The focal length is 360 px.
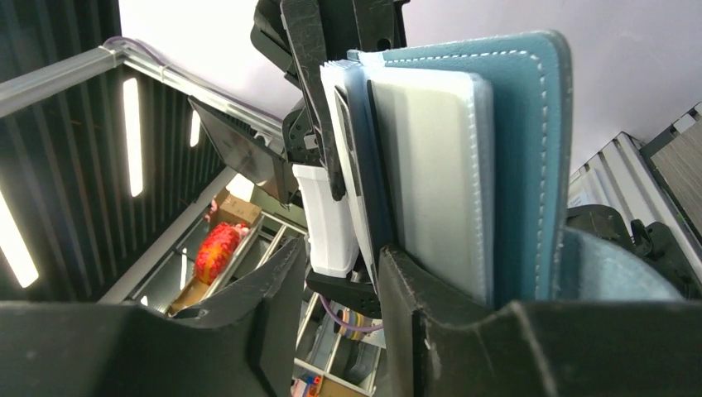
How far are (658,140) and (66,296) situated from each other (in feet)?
12.571

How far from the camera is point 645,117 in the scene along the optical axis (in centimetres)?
56.3

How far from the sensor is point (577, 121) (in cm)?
59.7

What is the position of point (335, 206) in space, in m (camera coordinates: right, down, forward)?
(-0.012, 0.004, 0.396)

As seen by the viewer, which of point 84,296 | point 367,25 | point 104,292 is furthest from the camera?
point 104,292

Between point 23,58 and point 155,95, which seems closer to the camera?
point 23,58

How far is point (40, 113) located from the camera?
1974 mm

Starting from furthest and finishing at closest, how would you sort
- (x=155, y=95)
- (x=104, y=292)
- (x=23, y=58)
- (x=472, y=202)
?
1. (x=104, y=292)
2. (x=155, y=95)
3. (x=23, y=58)
4. (x=472, y=202)

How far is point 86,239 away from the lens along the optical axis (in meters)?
2.878

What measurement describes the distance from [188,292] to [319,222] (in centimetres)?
369.6

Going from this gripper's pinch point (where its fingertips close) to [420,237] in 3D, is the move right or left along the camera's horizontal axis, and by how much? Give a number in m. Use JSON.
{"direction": "right", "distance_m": 0.028}

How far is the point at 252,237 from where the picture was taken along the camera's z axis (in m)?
4.264

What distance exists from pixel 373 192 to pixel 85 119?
109.92 inches

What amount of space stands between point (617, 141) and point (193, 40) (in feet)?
2.568

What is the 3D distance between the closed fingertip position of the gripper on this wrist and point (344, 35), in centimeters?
13.1

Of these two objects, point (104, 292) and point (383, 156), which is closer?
point (383, 156)

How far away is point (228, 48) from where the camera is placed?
26.64 inches

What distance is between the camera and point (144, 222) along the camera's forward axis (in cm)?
369.6

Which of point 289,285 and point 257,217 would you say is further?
point 257,217

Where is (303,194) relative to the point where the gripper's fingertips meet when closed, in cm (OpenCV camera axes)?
(-4.5, -2.7, 24.9)

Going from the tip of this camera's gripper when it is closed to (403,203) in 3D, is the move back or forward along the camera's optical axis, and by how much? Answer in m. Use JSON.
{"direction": "back", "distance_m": 0.026}

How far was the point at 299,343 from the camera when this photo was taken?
365.4cm

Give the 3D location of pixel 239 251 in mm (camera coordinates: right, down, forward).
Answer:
(-1208, 543, 4044)

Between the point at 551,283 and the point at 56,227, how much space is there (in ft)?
10.499

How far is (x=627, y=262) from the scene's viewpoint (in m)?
0.099

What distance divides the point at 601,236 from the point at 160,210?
13.829 ft

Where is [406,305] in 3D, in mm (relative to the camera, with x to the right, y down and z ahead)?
(13, 23, 79)
